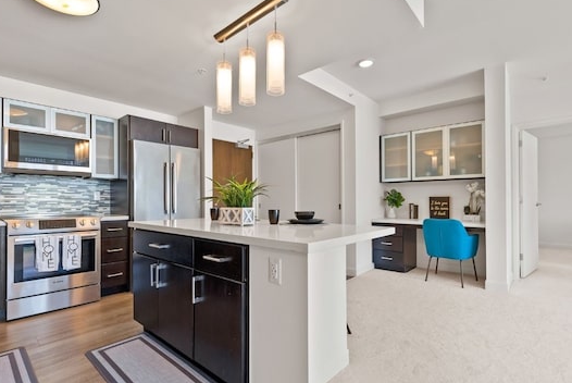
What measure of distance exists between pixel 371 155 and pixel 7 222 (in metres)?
4.26

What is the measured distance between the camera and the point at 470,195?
158 inches

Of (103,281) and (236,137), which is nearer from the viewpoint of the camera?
(103,281)

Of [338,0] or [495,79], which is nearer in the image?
[338,0]

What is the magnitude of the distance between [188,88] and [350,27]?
2.00m

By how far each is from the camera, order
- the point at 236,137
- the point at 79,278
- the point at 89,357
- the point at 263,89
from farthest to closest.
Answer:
the point at 236,137 → the point at 263,89 → the point at 79,278 → the point at 89,357

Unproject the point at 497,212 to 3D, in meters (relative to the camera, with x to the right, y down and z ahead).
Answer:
(2.33, 0.24, 3.27)

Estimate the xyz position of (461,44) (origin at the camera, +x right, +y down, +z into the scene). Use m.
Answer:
(1.62, -1.36, 2.78)

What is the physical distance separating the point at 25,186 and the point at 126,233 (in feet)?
3.74

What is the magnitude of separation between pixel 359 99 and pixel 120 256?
360cm

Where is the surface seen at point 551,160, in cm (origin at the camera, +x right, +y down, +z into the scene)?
(532, -61, 600)

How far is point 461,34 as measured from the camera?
261 cm

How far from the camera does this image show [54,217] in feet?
10.3

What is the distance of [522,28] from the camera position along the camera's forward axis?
2.59 metres

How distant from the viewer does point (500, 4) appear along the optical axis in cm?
224

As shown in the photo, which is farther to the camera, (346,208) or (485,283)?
(346,208)

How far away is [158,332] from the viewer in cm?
204

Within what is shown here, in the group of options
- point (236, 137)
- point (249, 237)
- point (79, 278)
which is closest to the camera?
point (249, 237)

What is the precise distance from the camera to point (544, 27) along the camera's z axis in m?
2.58

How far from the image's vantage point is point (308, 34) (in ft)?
7.64

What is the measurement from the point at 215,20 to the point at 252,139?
335 cm

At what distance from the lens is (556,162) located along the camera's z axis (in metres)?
5.96

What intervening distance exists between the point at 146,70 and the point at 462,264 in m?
4.57
